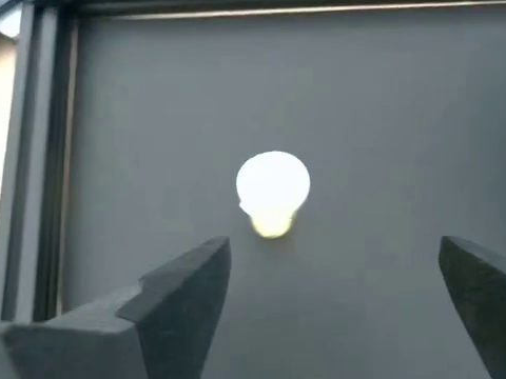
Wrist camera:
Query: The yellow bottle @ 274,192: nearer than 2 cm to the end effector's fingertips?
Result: no
